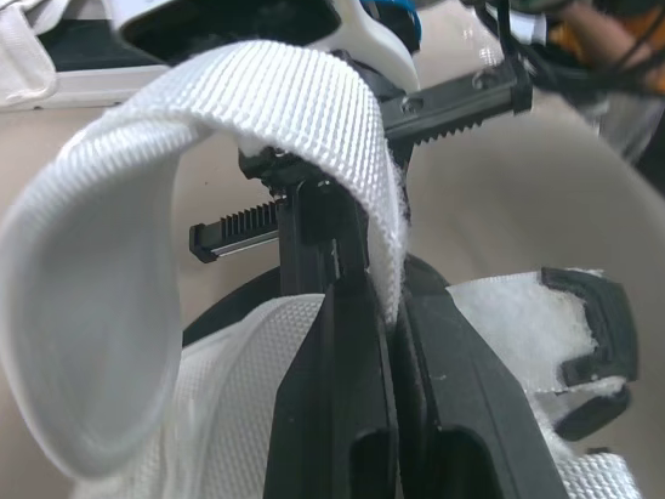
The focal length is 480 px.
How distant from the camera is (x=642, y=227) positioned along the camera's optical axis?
207mm

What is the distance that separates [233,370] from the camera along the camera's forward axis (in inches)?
3.46

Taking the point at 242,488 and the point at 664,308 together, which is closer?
the point at 242,488

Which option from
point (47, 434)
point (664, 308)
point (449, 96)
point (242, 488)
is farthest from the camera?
point (664, 308)

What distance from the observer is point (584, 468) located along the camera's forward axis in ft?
0.218

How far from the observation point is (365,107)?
7.6cm

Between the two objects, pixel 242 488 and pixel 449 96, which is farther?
pixel 449 96

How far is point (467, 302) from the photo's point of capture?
9.6cm

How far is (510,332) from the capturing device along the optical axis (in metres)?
0.094

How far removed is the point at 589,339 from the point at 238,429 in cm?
6.7

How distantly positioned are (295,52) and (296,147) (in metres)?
0.022

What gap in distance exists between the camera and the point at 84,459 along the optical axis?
6.8 centimetres

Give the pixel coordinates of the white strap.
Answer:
(128, 277)

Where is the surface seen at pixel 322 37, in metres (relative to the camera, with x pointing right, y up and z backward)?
(-0.003, 0.053, -0.119)

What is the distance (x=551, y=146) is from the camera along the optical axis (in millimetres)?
262

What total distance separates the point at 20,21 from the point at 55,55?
0.023m

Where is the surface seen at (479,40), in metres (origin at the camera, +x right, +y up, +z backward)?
(0.116, 0.164, -0.373)

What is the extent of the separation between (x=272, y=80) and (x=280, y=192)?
2.84 inches
